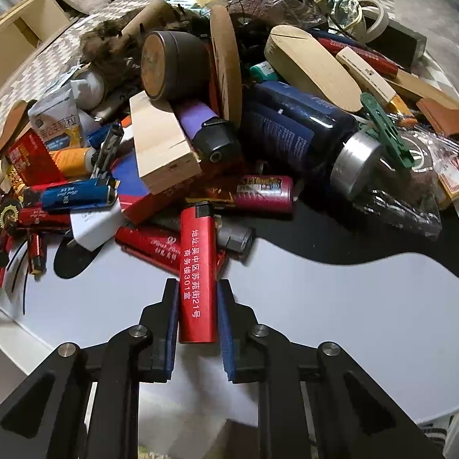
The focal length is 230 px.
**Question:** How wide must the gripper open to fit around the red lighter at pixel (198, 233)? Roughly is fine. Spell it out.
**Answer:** nineteen millimetres

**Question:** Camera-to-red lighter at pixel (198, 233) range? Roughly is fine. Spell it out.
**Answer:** one hundred twenty-four millimetres

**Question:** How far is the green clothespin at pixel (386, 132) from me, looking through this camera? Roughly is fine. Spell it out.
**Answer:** ninety-one millimetres

